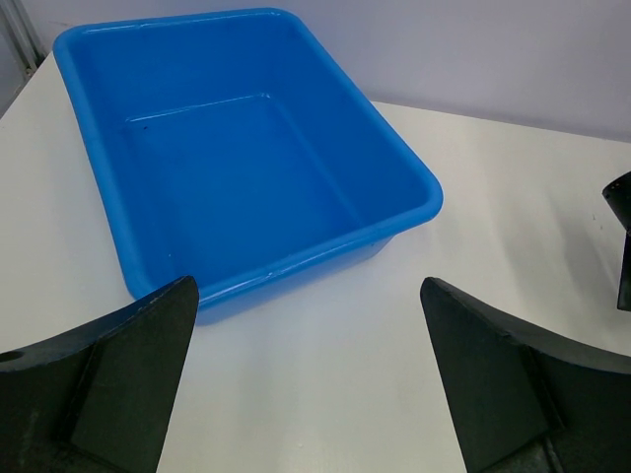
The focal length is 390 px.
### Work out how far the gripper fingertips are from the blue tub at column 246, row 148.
43.8 cm

